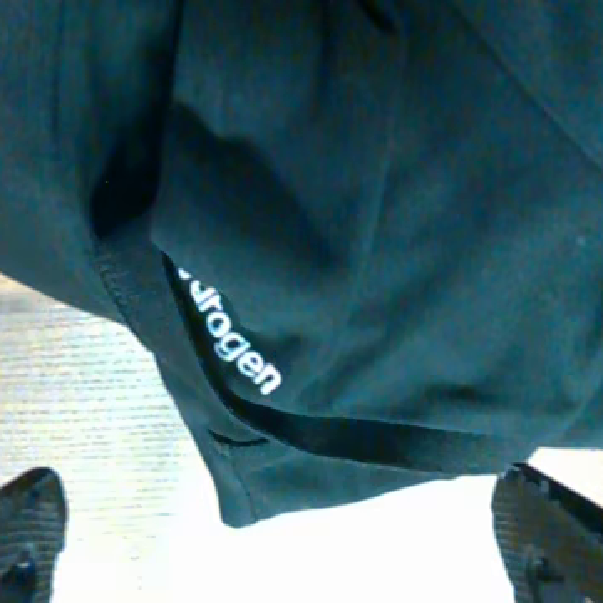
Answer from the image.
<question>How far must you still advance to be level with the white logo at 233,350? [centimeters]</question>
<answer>About 6.2 cm.</answer>
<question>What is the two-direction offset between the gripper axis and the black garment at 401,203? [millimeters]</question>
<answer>Move the gripper 35 mm to the right and 29 mm up.</answer>
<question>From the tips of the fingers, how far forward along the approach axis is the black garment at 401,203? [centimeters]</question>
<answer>That'd be 8.2 cm.</answer>
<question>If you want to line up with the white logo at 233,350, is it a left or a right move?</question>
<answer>Left, judging by the image.</answer>
